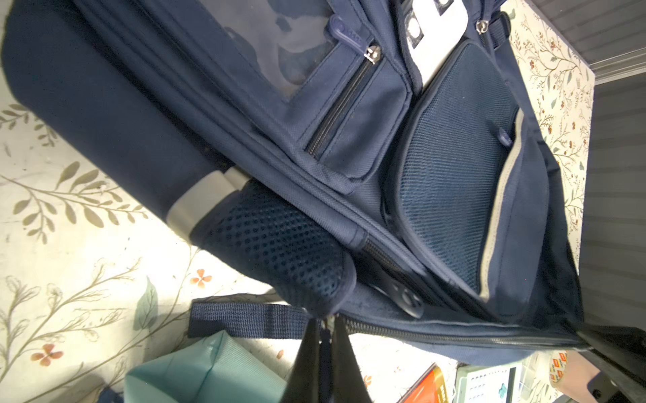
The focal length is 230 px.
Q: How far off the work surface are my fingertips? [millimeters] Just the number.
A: 110
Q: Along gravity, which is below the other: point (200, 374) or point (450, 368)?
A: point (450, 368)
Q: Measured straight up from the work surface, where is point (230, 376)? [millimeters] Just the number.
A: 29
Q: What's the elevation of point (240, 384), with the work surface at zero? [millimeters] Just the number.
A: 30
